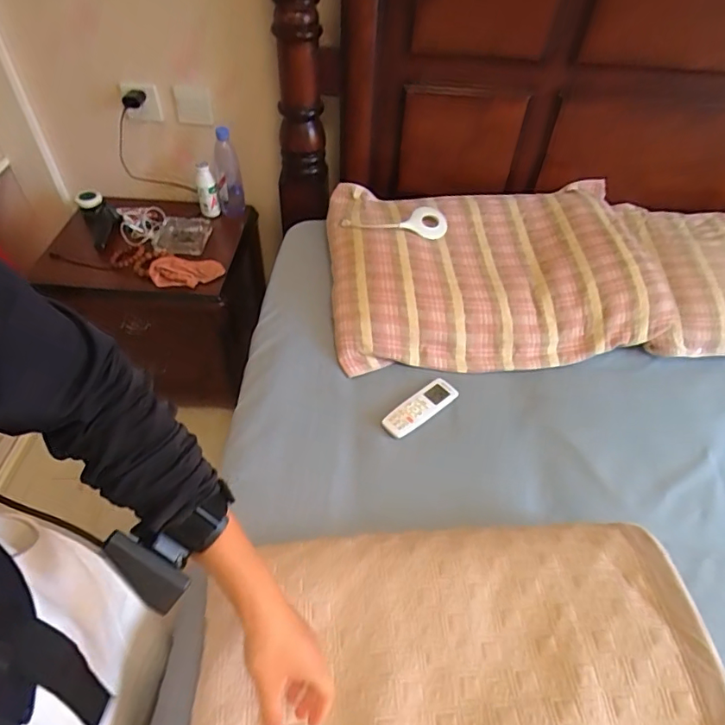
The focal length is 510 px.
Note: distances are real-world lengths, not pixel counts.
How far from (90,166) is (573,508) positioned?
1450mm

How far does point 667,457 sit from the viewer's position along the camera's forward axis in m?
0.885

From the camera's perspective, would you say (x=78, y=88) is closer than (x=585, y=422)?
No

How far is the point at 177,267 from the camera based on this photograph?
1.213 metres

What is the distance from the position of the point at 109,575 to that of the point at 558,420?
29.10 inches

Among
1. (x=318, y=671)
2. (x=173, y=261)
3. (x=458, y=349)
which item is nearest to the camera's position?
(x=318, y=671)

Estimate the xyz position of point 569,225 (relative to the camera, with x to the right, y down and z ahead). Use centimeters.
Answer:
(44.2, -29.2, 109.7)

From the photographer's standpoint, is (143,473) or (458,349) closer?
(143,473)

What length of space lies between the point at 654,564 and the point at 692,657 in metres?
0.103

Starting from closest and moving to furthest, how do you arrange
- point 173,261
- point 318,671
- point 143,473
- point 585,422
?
1. point 143,473
2. point 318,671
3. point 585,422
4. point 173,261

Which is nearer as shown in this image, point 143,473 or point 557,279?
point 143,473

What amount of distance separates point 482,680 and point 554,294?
0.718m

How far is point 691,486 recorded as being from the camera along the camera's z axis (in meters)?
0.854

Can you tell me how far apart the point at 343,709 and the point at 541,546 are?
31.2cm

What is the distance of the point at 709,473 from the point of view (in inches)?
34.39

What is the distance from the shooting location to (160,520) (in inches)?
14.65

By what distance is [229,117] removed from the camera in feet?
4.171

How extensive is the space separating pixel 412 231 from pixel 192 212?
2.269ft

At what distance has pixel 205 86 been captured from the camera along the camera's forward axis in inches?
48.52

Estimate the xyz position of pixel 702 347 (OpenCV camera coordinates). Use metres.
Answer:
(0.666, -0.030, 1.004)

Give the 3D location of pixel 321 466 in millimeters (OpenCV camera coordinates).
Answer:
(-75, 190, 939)

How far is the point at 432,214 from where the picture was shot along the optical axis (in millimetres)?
1129

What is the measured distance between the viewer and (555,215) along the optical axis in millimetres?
1125
